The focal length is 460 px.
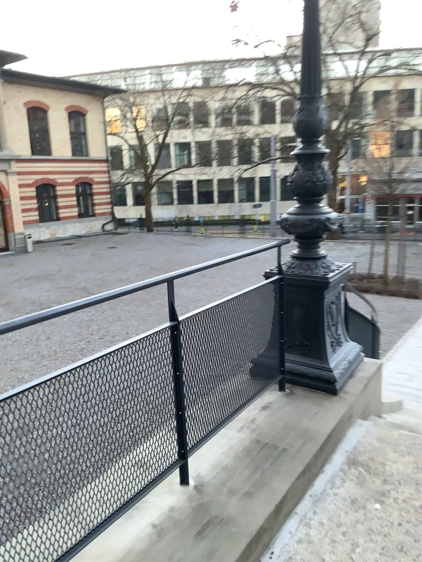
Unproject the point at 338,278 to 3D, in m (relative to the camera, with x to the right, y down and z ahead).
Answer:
(0.93, 0.03, 3.36)

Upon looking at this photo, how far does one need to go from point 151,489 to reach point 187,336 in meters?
0.72

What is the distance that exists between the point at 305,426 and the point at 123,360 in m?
1.32

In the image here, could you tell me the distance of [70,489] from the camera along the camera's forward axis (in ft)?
5.35

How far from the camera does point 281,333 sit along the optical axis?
9.94ft

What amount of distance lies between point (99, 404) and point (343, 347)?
2148 mm

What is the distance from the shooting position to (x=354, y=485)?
2.37 metres

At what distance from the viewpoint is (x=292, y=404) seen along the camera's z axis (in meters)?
2.90

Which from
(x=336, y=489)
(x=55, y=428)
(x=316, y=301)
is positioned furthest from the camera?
(x=316, y=301)

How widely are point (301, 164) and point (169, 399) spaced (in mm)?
1735

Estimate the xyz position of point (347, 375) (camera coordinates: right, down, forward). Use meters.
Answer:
(0.94, 0.69, 3.17)

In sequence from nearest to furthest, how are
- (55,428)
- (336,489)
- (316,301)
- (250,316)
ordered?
(55,428), (336,489), (250,316), (316,301)

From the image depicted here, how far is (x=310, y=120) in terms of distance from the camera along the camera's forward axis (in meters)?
2.96

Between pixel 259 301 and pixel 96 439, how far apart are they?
1.33 m

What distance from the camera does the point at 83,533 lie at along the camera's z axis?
1814 millimetres

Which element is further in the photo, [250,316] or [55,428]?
[250,316]

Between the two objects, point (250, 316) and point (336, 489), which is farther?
point (250, 316)

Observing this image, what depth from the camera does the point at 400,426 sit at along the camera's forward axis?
9.66 feet

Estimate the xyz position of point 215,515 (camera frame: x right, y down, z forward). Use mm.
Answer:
(23, 1033, 1987)

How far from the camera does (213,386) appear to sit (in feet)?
7.83

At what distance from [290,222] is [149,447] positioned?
66.9 inches

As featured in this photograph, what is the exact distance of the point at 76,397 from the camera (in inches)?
63.8
